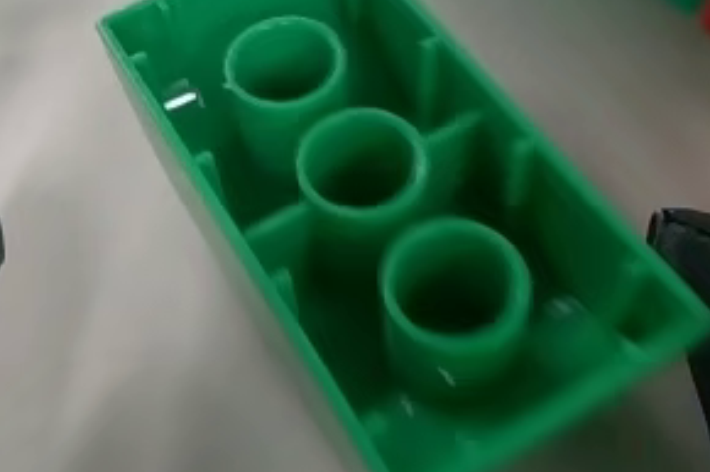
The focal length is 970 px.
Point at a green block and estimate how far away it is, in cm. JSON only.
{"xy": [463, 299], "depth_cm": 9.1}
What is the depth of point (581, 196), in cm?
8.4
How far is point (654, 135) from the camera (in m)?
0.113
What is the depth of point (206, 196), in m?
0.091
